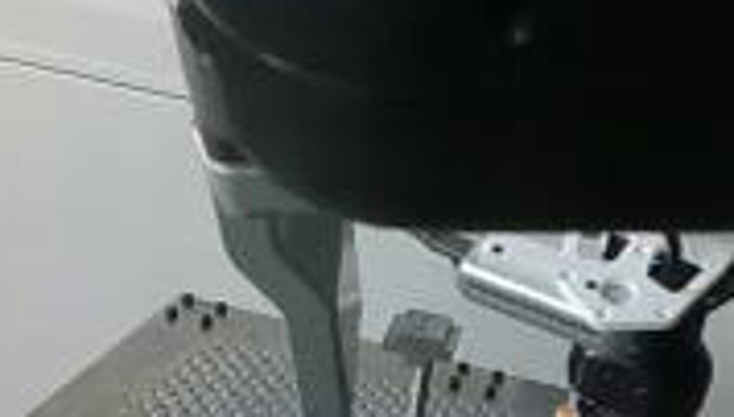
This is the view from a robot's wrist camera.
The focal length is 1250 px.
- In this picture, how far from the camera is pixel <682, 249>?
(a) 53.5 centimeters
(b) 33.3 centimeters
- (a)
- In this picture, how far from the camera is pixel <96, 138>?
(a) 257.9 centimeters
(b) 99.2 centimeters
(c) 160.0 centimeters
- (c)
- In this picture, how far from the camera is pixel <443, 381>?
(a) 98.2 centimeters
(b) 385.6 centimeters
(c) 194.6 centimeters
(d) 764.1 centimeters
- (a)
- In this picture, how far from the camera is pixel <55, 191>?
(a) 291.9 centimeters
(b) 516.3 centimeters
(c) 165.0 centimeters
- (c)
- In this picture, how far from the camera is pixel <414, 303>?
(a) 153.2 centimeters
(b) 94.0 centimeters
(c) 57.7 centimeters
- (a)
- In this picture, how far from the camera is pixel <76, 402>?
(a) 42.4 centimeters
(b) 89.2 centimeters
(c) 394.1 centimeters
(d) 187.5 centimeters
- (b)
